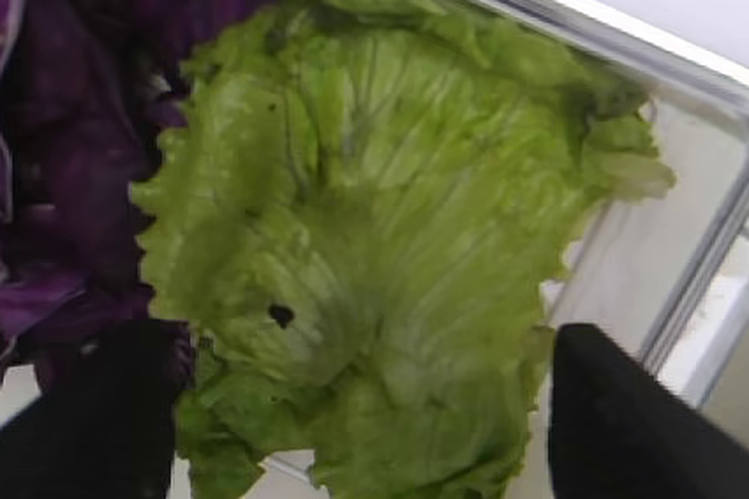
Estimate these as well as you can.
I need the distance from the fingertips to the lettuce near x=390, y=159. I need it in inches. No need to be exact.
Approximately 2 inches
